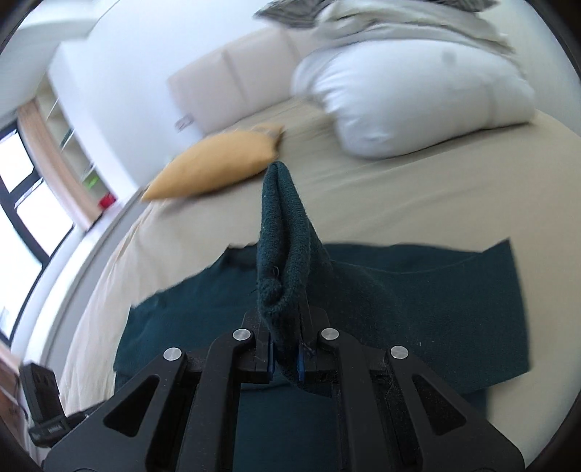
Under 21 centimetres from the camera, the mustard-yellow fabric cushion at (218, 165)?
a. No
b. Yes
a. No
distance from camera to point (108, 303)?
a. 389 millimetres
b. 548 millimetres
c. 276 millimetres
a. 389 millimetres
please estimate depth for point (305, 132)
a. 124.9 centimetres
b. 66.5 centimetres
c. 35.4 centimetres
b. 66.5 centimetres
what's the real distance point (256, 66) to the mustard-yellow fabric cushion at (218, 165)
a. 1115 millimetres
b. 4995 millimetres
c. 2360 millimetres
a. 1115 millimetres
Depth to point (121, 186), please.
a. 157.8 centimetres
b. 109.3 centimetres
a. 157.8 centimetres
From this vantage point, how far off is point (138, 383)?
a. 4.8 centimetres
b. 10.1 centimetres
a. 4.8 centimetres
